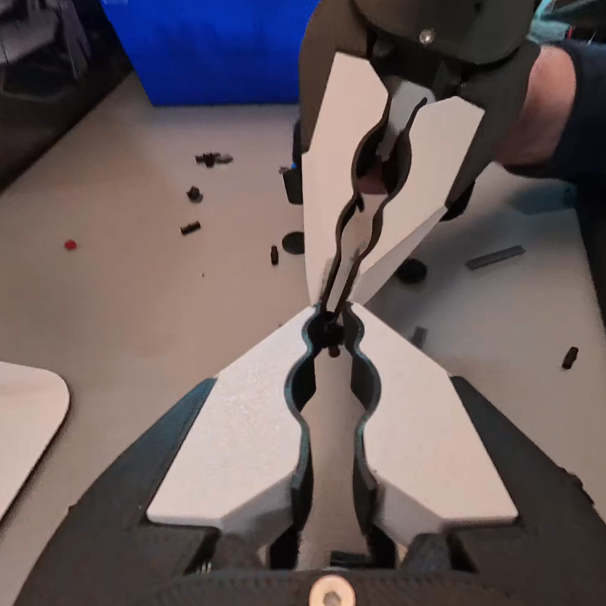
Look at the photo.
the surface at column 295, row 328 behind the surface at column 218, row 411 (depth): 3.1 centimetres
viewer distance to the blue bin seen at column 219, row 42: 40.1 centimetres
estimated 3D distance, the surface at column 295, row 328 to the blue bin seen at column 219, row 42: 39.2 centimetres
